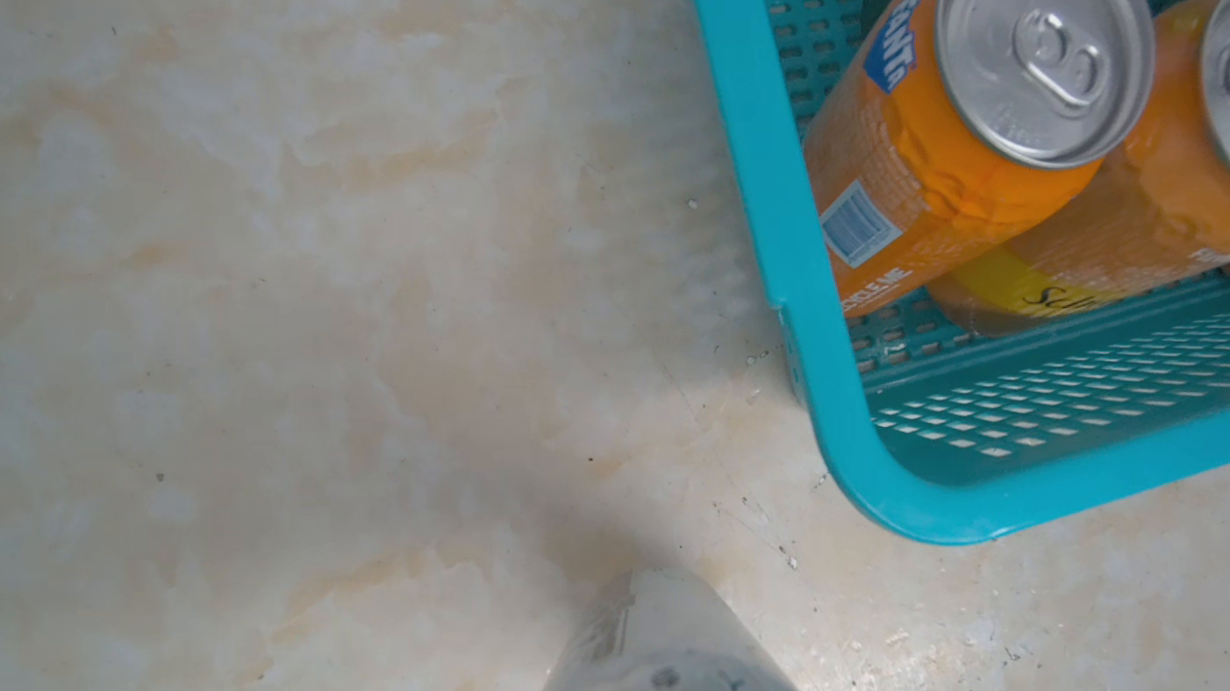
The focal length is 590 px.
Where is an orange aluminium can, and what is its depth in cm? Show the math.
Location: (981, 104)
Opposite edges: (891, 6), (1041, 219)
Apparent size = √((1041 - 891)² + (219 - 6)²) = 261 px
True size ≈ 6.0 cm
Depth = focal length · true size / apparent size = 590 · 6.0 / 261 = 13.6 cm
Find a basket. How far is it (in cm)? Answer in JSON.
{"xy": [975, 437], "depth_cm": 17.9}
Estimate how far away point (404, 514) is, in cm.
21.9
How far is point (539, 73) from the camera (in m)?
0.233
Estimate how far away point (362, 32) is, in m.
0.224
